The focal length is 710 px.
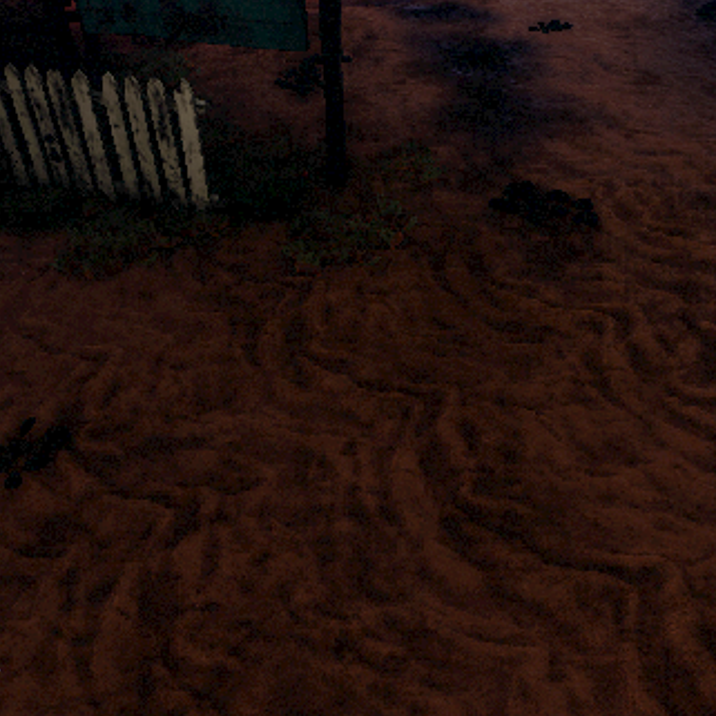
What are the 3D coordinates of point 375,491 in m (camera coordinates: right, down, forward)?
(0.08, 0.63, 3.28)

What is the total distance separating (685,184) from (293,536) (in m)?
4.60

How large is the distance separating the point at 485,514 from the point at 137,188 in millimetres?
4137

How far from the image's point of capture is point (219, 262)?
5.12 m

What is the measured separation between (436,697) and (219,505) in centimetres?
131

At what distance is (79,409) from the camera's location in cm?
385

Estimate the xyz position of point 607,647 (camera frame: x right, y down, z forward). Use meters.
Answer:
(0.91, 1.07, 2.60)

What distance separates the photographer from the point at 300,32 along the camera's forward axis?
5.67 metres

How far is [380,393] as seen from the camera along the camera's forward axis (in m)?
3.81

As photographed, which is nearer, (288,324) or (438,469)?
(438,469)

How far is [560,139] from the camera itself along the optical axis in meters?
6.79

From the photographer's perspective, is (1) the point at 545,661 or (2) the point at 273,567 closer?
(1) the point at 545,661

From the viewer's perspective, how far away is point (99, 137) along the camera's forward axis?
5.72m

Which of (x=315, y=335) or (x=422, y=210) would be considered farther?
(x=422, y=210)

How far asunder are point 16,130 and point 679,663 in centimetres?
680

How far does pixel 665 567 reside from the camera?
113 inches

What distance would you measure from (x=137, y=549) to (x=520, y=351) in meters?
2.36

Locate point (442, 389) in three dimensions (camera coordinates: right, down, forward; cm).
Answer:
(44, 18, 385)

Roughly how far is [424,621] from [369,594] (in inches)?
10.1

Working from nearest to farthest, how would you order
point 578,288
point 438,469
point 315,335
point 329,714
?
point 329,714
point 438,469
point 315,335
point 578,288

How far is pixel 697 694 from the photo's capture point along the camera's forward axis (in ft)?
8.07

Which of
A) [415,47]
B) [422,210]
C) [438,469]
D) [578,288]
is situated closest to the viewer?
[438,469]

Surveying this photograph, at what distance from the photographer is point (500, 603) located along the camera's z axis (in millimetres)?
2782
